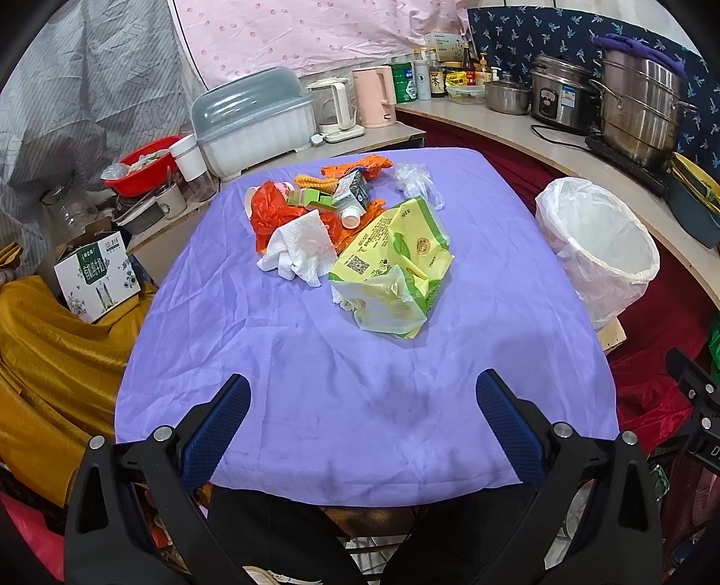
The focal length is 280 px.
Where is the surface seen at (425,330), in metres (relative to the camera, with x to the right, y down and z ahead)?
(0.071, 0.042, 0.295)

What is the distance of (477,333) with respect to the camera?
0.28 m

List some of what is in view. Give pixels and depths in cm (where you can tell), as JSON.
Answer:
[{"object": "white-lined bin", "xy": [598, 243]}, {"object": "orange bag", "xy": [270, 214], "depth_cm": 35.4}, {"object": "clear plastic bag", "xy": [416, 182]}, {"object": "crumpled white paper towel", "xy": [299, 250], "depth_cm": 33.4}, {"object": "purple-covered table", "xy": [360, 383], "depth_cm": 26.7}, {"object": "small green carton", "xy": [319, 200], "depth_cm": 35.7}]

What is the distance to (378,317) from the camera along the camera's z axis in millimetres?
276

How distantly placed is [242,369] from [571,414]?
367mm

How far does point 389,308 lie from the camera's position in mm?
254

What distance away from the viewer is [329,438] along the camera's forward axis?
0.765 feet

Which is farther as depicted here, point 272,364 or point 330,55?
point 330,55

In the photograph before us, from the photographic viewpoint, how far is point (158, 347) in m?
0.33

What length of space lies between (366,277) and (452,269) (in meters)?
0.12

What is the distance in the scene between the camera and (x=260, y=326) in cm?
33.0

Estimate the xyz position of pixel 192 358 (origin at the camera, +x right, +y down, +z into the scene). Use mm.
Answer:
(-222, 88, 310)

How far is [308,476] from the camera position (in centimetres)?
21.2

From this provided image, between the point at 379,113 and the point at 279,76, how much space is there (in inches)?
15.24

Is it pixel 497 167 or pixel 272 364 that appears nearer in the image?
pixel 272 364

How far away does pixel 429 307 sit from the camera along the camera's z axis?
0.29m

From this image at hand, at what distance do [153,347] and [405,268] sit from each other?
38.3 cm

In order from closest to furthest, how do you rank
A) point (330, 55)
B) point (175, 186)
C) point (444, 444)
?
point (444, 444), point (175, 186), point (330, 55)
